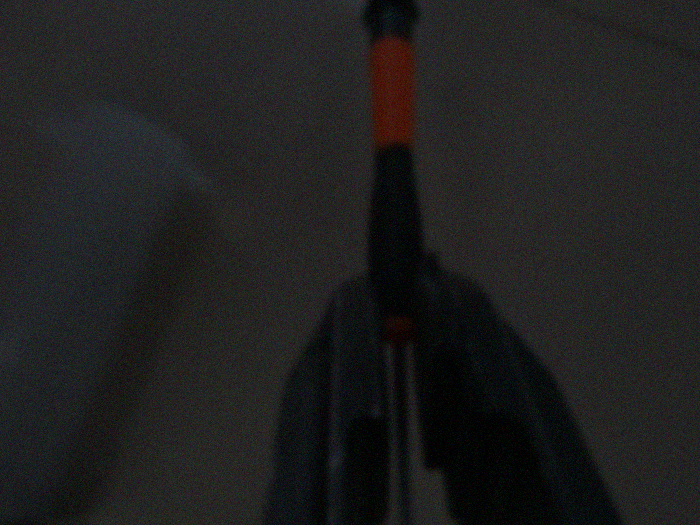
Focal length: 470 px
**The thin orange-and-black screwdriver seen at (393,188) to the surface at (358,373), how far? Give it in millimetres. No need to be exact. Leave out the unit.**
50

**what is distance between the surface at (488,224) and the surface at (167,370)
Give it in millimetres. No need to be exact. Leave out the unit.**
118

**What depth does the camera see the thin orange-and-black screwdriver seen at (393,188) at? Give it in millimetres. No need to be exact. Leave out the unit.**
102

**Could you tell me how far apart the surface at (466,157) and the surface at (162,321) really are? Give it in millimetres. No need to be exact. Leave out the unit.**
119

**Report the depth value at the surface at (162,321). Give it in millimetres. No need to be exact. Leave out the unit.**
154

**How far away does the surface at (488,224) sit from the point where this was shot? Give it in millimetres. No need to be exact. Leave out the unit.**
162

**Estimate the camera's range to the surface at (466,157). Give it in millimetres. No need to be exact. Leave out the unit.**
166

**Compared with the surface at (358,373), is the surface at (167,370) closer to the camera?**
Nope

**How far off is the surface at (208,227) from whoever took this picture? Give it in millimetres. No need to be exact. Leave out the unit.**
160

